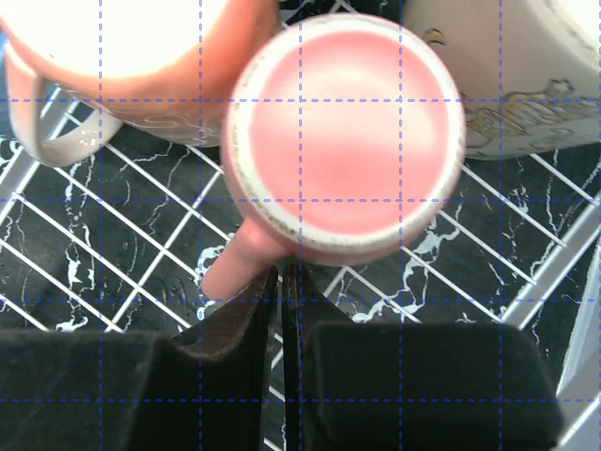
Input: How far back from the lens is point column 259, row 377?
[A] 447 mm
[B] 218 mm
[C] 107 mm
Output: C
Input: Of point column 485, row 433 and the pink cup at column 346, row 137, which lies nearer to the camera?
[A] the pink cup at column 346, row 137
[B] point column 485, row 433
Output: B
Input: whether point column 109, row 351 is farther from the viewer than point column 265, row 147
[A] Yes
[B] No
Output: B
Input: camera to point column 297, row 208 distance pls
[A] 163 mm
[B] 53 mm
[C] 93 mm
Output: C
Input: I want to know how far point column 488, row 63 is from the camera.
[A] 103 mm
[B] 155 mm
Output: A
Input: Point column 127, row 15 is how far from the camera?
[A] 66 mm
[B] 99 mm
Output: B
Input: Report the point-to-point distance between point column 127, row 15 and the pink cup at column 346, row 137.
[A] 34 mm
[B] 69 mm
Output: B
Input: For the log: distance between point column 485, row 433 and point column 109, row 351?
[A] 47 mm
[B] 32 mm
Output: B
